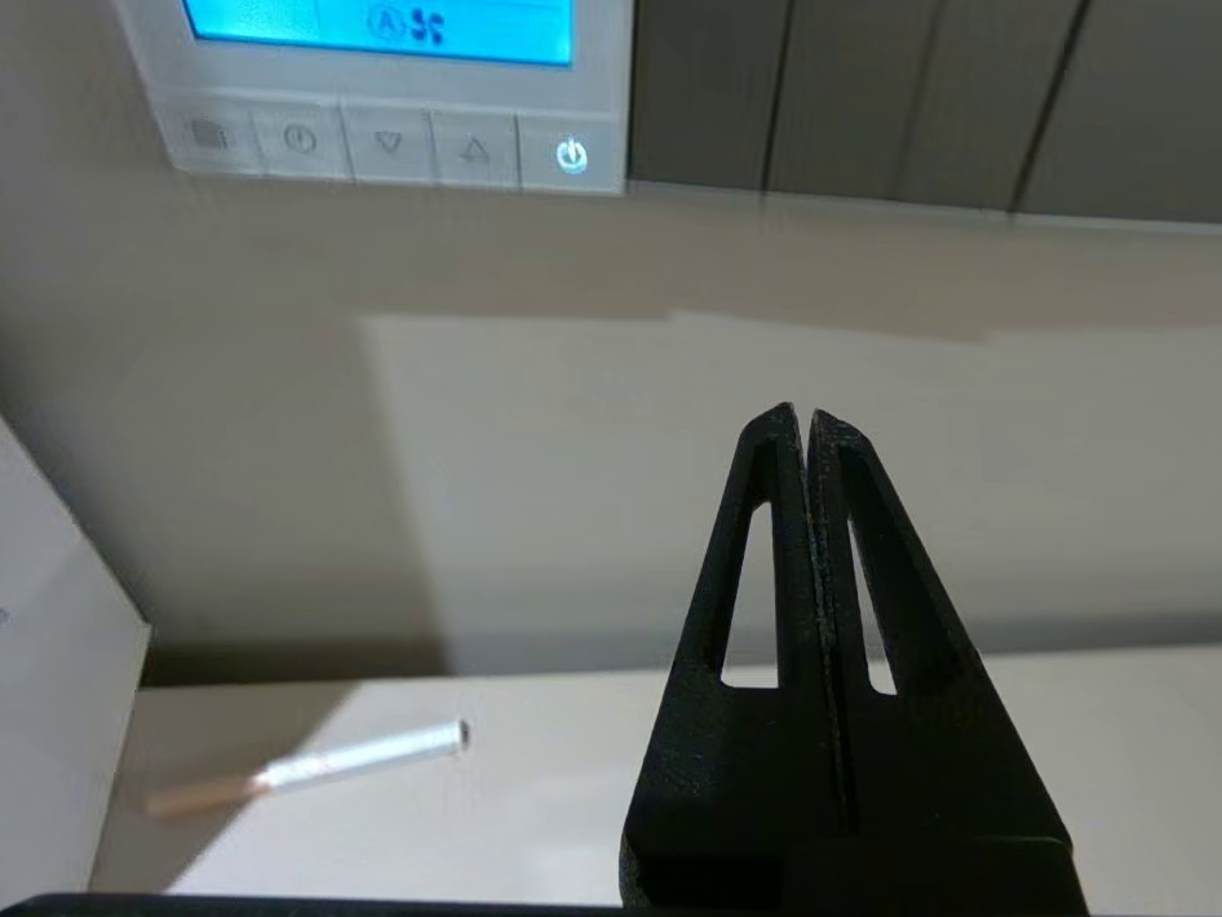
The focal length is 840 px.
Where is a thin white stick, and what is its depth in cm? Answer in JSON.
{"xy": [322, 766], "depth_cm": 24.9}
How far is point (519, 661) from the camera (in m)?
0.321
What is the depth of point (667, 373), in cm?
23.0
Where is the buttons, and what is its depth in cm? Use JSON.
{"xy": [384, 146], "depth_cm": 16.0}
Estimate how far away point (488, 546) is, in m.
0.272
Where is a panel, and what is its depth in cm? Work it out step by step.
Pixel: (603, 63)
Edge pixels: (145, 91), (629, 91)
Span in the image = 629 - 145 = 484 px
Physical span ≈ 8.6 cm
Distance from the camera = focal length × physical span / span in the image = 840 × 8.6 / 484 = 14.9 cm
